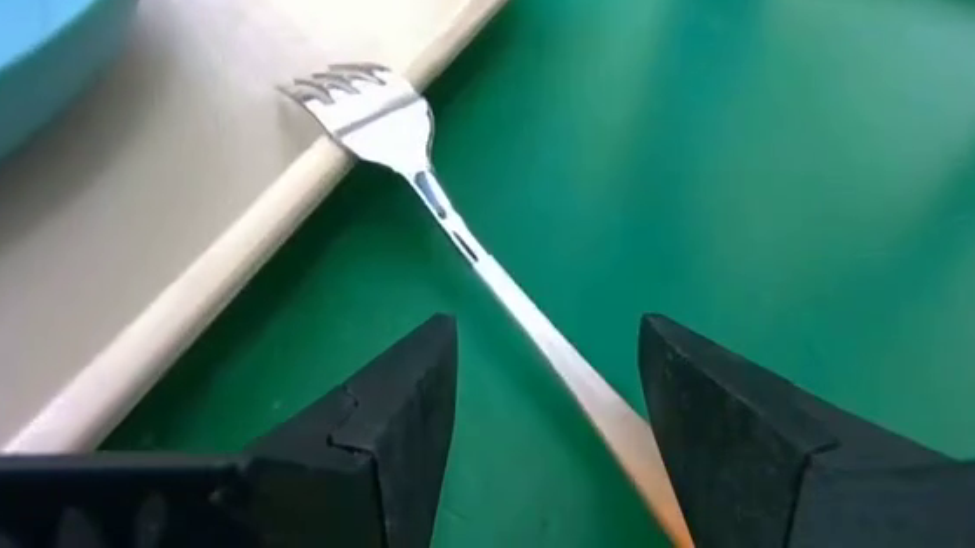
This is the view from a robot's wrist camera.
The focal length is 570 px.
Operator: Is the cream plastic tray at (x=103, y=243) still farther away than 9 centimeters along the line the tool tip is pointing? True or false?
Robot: False.
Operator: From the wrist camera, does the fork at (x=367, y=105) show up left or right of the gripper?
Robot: Left.
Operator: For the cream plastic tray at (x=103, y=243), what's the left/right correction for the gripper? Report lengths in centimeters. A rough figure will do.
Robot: Left by 11 centimeters.
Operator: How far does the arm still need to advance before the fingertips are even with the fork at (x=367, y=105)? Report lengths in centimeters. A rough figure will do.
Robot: 6 centimeters.
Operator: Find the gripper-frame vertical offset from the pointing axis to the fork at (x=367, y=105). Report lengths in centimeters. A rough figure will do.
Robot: Up by 4 centimeters.
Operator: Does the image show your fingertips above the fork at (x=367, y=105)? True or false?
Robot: False.
